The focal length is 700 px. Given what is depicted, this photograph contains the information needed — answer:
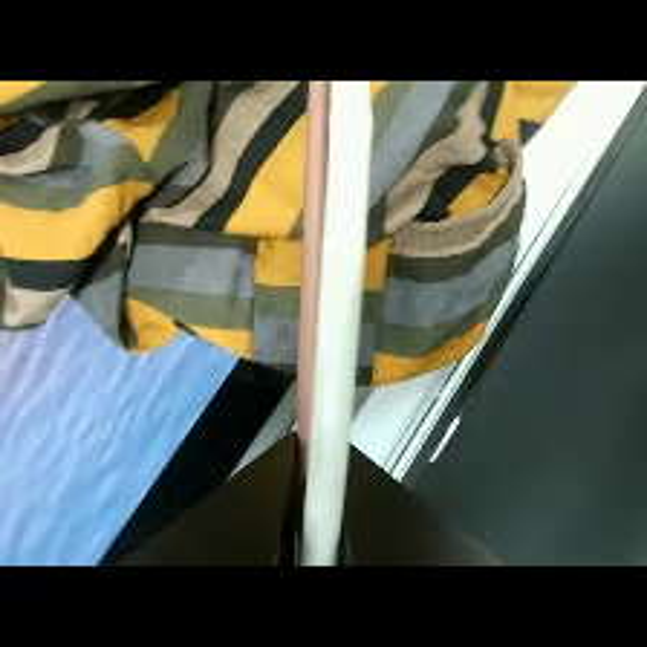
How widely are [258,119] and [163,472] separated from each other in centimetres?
18.8

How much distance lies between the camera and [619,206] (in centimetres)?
38.1

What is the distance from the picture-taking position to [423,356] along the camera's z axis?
36.2 centimetres

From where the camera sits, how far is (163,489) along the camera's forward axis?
0.364 m

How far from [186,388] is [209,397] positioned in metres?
0.013

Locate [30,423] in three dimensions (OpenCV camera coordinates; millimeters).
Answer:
(-143, 46, 364)

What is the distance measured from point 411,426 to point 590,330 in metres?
0.110

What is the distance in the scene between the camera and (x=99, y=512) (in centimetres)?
36.0

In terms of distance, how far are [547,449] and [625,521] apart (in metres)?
0.054

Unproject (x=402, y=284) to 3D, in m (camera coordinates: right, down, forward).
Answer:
(0.050, -0.025, 0.350)

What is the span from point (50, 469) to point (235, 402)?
0.102m

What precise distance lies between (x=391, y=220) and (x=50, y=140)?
16.1cm

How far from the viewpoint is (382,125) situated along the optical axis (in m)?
0.325

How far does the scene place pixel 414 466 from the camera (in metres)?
0.367

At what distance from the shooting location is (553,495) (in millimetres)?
362

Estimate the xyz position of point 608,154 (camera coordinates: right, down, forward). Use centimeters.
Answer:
(17.9, -10.6, 40.7)

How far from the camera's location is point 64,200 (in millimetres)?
318

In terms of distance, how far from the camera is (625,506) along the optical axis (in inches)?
14.30
